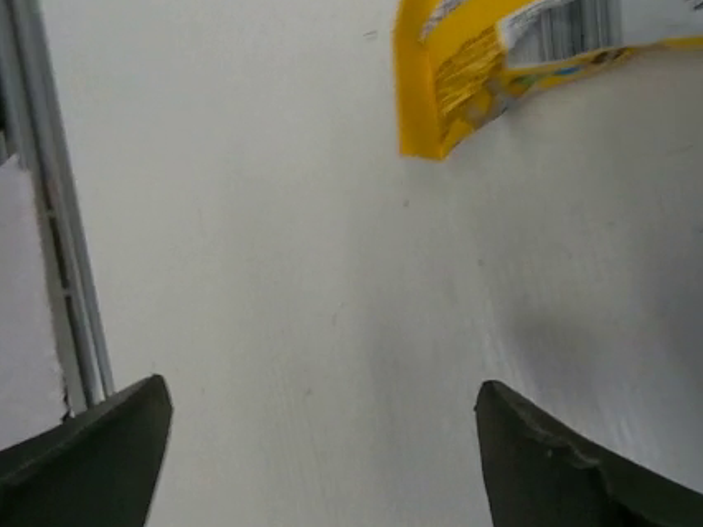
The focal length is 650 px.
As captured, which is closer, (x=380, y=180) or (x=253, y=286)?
(x=380, y=180)

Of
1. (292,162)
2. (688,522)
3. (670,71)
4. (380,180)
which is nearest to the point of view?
(688,522)

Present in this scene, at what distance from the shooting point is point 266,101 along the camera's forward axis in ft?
0.942

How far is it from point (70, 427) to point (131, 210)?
0.249 meters

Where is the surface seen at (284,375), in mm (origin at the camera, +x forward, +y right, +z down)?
(280, -29, 49)

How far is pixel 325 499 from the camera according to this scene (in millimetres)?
266

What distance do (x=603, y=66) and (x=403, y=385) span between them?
12.9 cm

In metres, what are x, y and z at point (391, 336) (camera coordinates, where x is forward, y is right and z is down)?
(0.249, 0.016, 0.028)

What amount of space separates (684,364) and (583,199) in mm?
60

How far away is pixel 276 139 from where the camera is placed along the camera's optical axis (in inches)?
11.15

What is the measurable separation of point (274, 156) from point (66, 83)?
0.165 meters

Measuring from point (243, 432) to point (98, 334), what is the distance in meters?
0.121

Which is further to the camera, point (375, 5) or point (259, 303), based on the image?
point (259, 303)

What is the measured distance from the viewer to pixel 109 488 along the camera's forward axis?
0.108 m

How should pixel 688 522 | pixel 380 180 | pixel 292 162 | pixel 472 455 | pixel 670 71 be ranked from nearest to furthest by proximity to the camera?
pixel 688 522
pixel 670 71
pixel 472 455
pixel 380 180
pixel 292 162

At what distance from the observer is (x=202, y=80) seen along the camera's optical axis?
0.310 meters

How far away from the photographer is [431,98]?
196 millimetres

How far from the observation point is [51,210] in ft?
1.291

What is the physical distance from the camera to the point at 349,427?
10.22 inches

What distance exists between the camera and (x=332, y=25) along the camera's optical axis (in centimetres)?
26.7

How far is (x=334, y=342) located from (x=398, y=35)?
0.121m

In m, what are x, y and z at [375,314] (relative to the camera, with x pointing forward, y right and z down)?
(0.253, 0.009, 0.020)

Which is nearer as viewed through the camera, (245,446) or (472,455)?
(472,455)
